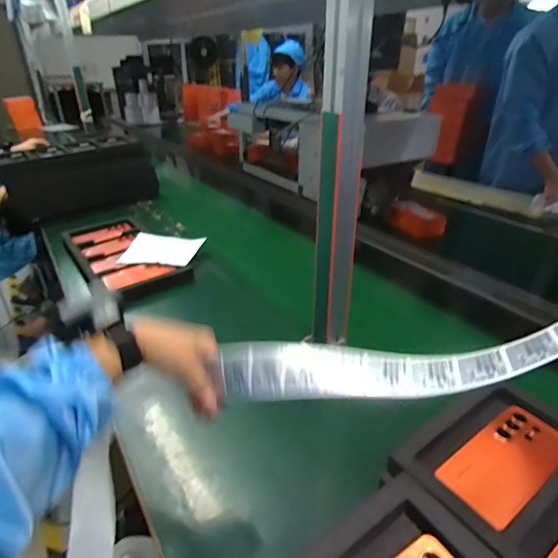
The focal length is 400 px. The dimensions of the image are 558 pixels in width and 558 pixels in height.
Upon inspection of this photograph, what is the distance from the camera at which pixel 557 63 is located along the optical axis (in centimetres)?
143.0

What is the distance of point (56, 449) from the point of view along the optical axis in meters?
0.324

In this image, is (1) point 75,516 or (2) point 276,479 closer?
(1) point 75,516

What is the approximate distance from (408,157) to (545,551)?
48.55 inches

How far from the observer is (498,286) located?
971 millimetres

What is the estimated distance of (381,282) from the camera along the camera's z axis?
1850mm

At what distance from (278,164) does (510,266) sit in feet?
3.464

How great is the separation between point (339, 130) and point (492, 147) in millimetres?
1474

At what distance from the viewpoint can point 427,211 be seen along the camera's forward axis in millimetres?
1285

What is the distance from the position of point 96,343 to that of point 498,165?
1.844 meters

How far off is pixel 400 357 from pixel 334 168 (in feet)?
0.988

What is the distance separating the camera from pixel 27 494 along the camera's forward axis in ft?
1.022

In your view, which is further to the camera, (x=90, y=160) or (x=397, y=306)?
(x=397, y=306)

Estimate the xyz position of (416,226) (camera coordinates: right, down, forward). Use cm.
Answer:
(41.8, -15.9, 120.7)

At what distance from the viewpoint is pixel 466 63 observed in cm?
181.3

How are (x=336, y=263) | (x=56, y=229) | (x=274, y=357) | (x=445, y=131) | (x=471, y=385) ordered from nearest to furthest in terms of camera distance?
(x=471, y=385) < (x=274, y=357) < (x=336, y=263) < (x=56, y=229) < (x=445, y=131)

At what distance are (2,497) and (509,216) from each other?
1508 mm

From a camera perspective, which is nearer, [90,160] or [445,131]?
[90,160]

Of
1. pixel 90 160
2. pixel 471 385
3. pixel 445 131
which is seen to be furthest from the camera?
pixel 445 131

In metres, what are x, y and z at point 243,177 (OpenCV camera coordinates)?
(-0.188, -0.546, 2.137)

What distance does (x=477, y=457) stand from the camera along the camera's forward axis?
0.458 meters

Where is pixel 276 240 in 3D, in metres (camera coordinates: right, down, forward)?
(-0.011, -0.185, 1.925)

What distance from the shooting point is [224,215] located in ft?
6.144
